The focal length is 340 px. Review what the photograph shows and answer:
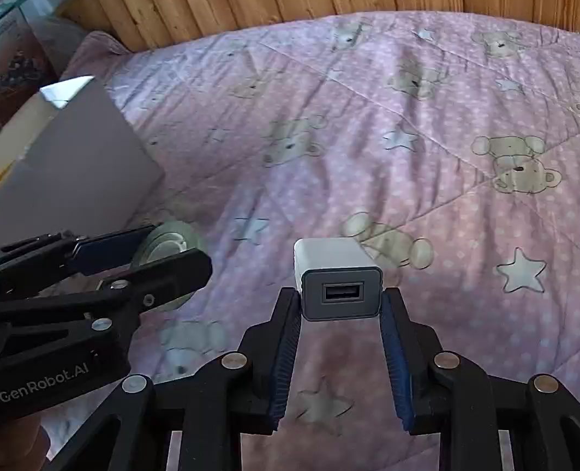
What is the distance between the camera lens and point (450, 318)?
0.503 feet

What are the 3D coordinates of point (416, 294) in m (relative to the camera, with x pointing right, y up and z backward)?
(0.066, -0.032, -0.167)

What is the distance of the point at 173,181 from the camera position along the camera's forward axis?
11.55 inches

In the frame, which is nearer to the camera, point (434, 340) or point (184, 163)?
point (434, 340)

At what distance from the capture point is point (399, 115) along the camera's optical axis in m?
0.244

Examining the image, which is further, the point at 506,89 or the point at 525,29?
the point at 525,29

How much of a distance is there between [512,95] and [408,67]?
0.104 meters

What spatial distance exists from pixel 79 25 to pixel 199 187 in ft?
2.531

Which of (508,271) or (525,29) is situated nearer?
(508,271)

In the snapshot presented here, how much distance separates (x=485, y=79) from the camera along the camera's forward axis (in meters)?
0.239

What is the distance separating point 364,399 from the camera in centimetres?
14.7

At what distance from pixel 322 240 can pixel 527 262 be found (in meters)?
0.116

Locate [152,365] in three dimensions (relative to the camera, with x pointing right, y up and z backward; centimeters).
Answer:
(-9.2, -8.5, -19.7)

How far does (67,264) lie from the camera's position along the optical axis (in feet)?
0.490

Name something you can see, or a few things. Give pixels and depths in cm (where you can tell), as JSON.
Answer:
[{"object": "white USB charger", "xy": [339, 276], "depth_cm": 11.3}, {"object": "tape roll", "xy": [169, 247]}]

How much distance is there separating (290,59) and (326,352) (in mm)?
328

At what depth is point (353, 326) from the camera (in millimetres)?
170

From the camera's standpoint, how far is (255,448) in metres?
0.150
